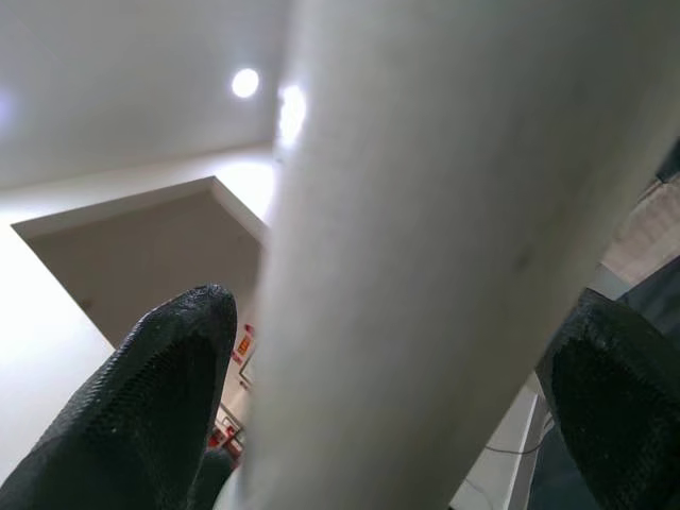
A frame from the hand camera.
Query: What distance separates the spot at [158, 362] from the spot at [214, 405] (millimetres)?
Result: approx. 21 mm
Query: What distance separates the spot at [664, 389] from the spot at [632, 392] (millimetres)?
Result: approx. 5 mm
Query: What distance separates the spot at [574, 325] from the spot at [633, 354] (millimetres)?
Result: approx. 11 mm
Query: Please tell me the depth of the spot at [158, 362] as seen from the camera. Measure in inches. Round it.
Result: approx. 3 in
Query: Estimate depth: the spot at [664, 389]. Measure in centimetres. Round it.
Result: approx. 6 cm
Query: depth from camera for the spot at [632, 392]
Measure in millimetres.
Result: approx. 66 mm
